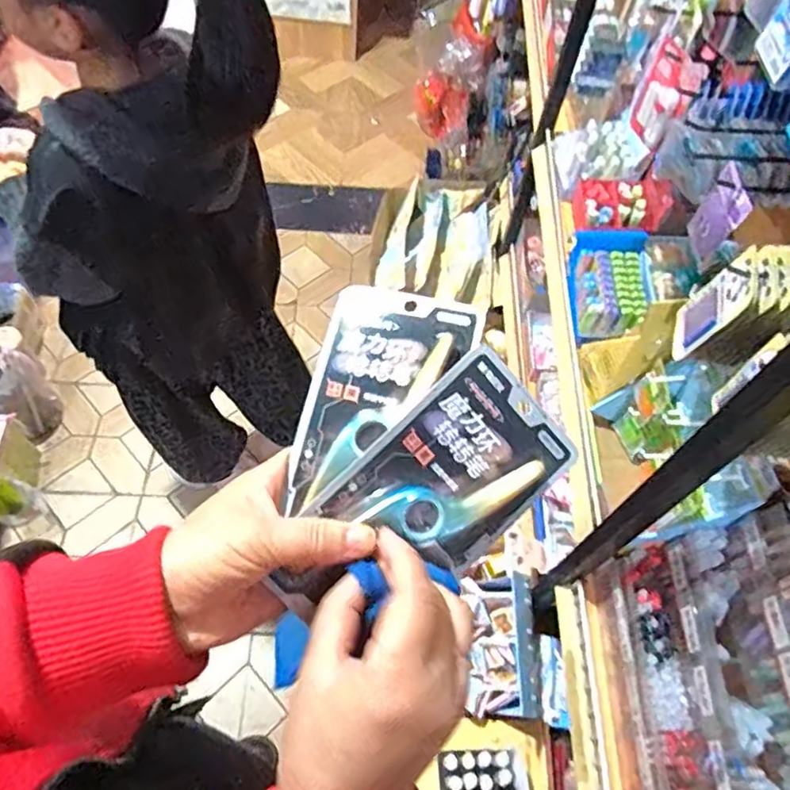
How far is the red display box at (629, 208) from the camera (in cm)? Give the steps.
Edges: (570, 205), (673, 205)
True span parallel to the image plane ≈ 18.6 cm
Span in pixels = 673 - 570 = 103 px
Focal length ≈ 610 px
Depth = focal length * true span / span in pixels = 610 * 18.6 / 103 = 110.2 cm
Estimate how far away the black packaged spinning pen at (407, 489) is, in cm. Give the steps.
Edges: (301, 617), (532, 396)
True span parallel to the image plane ≈ 17.3 cm
Span in pixels = sqrt((532 - 301)^2 + (617 - 396)^2) = 320 px
Depth = focal length * true span / span in pixels = 610 * 17.3 / 320 = 33.0 cm
